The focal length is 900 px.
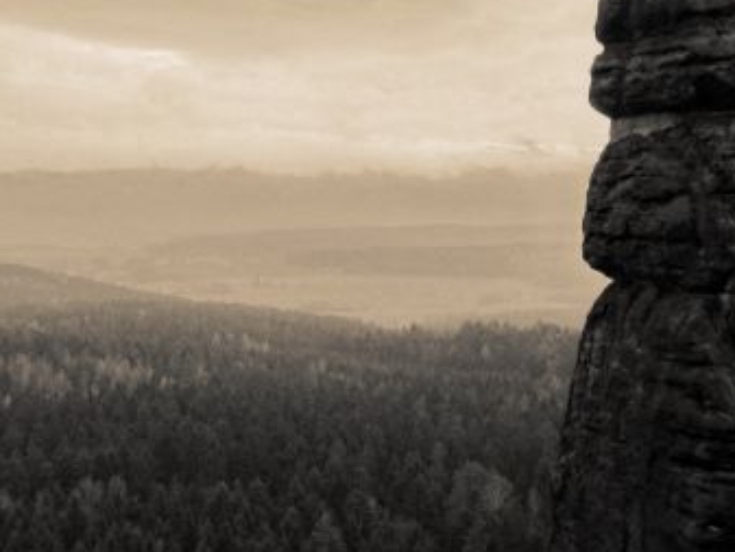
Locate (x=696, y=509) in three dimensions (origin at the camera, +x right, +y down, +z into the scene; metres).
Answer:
(7.53, 5.34, 20.53)

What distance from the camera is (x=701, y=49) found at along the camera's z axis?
865 inches

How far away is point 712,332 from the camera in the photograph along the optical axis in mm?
21608

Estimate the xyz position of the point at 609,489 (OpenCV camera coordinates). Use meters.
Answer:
(6.11, 5.39, 22.67)

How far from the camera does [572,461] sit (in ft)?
79.2

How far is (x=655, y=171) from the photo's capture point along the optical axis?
22665 mm

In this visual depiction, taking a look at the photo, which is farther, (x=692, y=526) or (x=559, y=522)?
(x=559, y=522)

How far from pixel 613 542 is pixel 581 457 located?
2.40 meters

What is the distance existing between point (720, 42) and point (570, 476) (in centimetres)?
1167

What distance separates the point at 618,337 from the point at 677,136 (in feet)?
17.4

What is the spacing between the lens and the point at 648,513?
21.6 m

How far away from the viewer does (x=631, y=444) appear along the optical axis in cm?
2230

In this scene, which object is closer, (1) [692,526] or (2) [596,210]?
(1) [692,526]

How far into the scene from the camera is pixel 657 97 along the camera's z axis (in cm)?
2274

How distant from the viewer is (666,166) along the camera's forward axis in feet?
73.9

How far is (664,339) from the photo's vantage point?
22.0 m

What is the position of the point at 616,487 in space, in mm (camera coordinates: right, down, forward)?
(6227, 5295, 22494)

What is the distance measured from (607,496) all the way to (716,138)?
932cm

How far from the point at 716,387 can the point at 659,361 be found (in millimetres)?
1492

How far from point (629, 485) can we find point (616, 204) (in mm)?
7176
